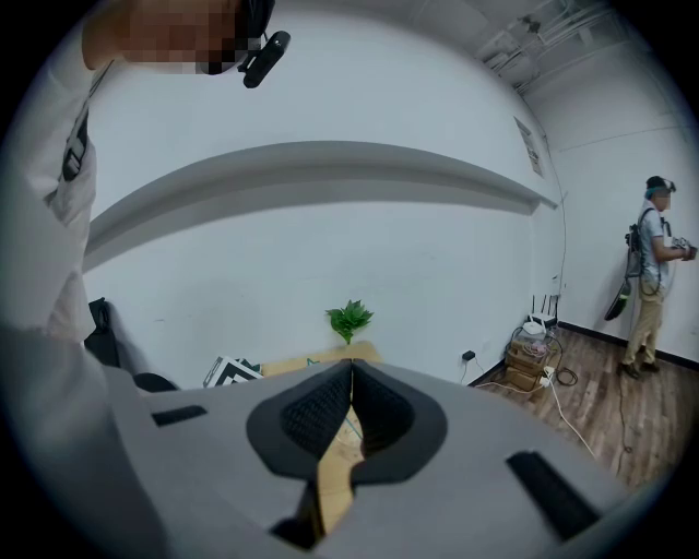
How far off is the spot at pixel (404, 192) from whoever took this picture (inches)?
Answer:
27.5 in, roughly.
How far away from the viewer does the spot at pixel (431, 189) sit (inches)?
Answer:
Approximately 28.9 in.
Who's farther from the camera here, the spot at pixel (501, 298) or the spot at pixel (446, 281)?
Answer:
It would be the spot at pixel (501, 298).
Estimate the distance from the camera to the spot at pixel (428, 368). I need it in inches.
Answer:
34.2 in from the camera.
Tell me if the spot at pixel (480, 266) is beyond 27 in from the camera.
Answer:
yes
